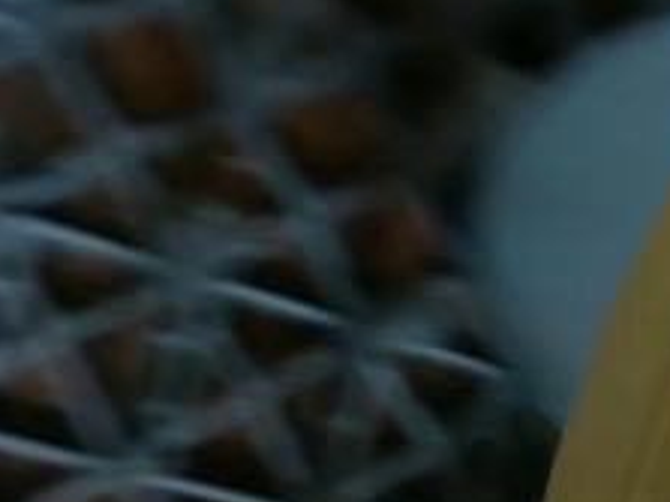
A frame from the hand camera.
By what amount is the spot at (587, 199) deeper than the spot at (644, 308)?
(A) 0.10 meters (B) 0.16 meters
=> B
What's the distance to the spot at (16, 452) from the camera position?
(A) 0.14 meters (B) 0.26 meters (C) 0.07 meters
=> B
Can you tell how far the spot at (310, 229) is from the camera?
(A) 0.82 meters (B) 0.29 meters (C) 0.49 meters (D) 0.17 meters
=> B
